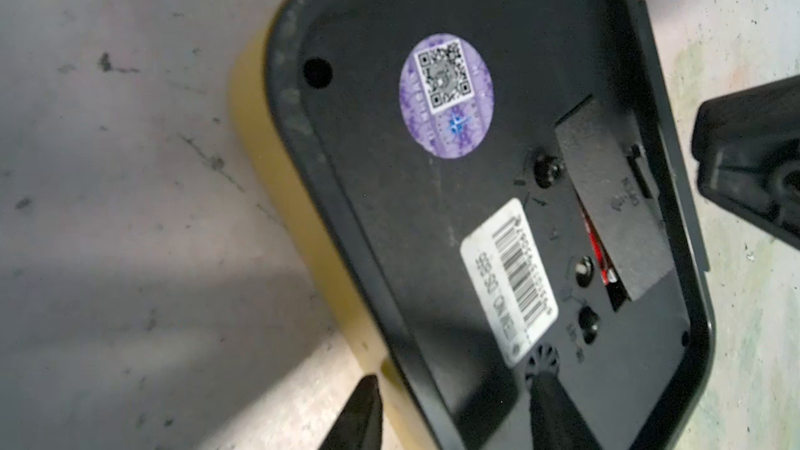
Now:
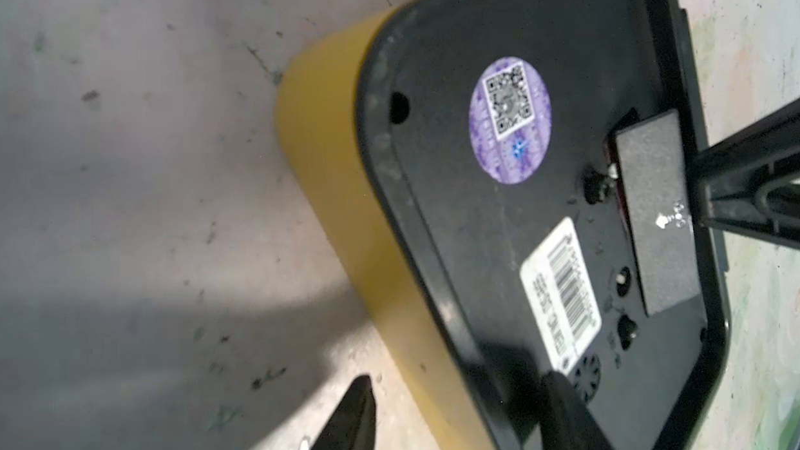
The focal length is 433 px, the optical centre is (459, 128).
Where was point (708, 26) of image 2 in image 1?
[694, 51]
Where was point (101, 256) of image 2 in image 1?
[38, 357]
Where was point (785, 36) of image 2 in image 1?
[787, 49]
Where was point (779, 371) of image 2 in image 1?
out of view
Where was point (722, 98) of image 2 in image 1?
hidden
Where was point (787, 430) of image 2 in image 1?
out of view
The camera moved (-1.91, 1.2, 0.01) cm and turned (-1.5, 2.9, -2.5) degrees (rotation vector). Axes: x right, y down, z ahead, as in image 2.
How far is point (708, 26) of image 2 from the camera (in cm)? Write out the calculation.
Match in image 1: (694, 51)
Lens distortion: small
Without the rotation = (694, 51) rotated by (1.5, -2.9, 2.5) degrees = (671, 51)
Disparity in x = 671 − 708 = -37 px
Pixels from centre = 671 − 459 = 212 px
Depth = (focal length × move right − pixels from centre × move ahead) / disparity = (433 × (-1.91) − 212 × 0.01) / (-37) = (-827.03 − 2.12) / (-37) = -829.15 / (-37) = 22.4 cm
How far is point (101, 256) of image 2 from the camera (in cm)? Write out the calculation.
Match in image 1: (38, 357)
Lens distortion: small, but non-square pixels can throw off triangulation
Estimated depth ≈ 7.2 cm
